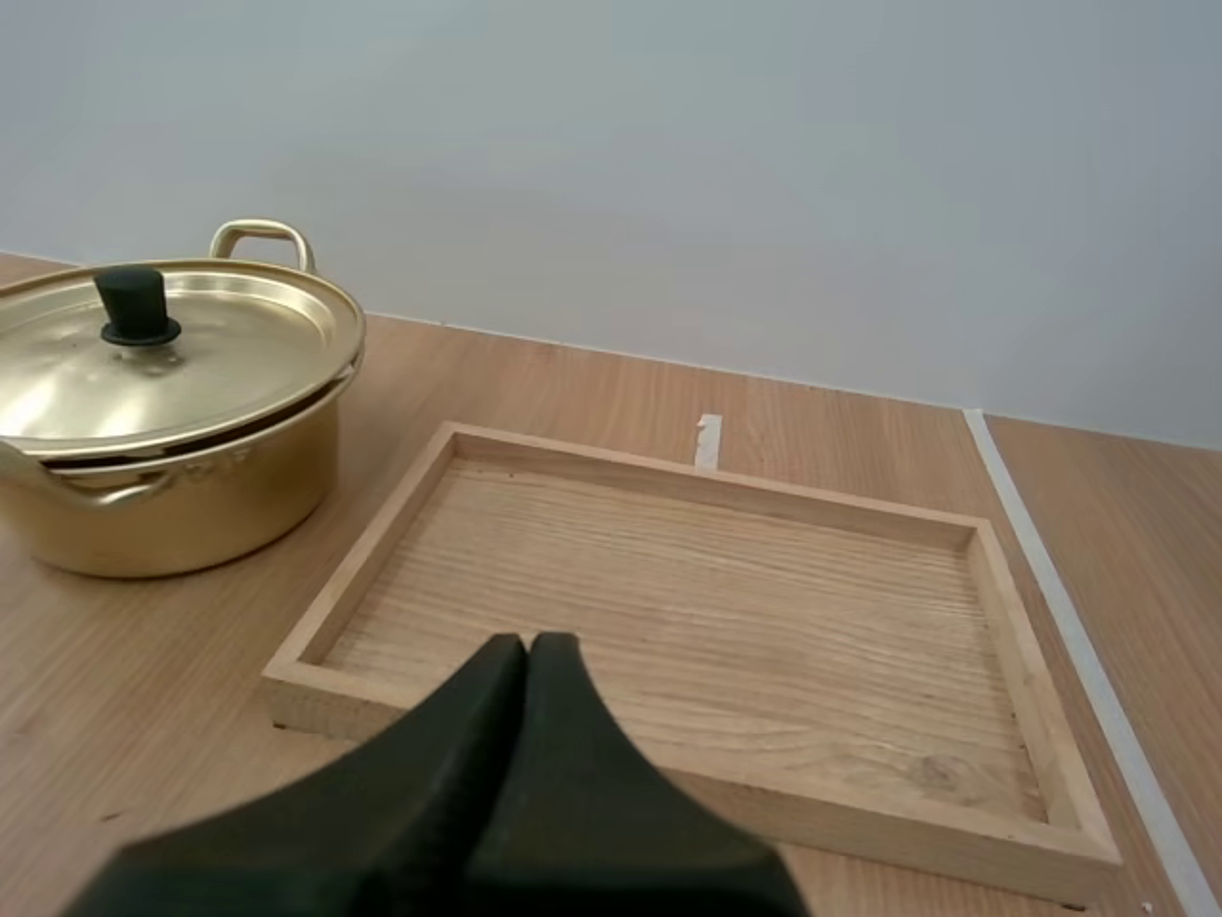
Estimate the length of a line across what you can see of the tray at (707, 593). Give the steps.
Real span ≈ 25.9 cm
Edge pixels: (343, 562), (1066, 721)
Span in pixels = √((1066 − 343)² + (721 − 562)²) = 740 px
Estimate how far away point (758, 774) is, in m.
0.22
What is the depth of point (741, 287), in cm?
45.2
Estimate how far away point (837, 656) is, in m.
0.28
